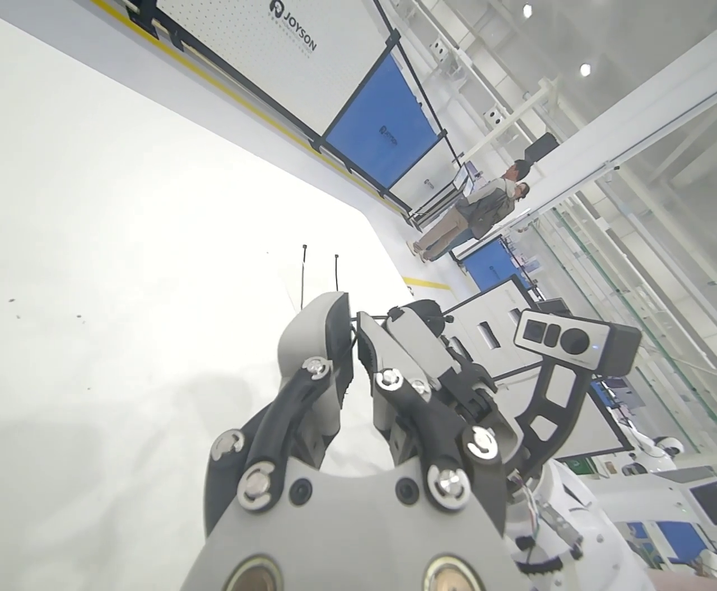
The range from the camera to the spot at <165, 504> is 15.4 centimetres.
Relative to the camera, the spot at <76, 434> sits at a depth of 13.9 centimetres.
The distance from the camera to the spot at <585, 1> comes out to 248.7 centimetres.
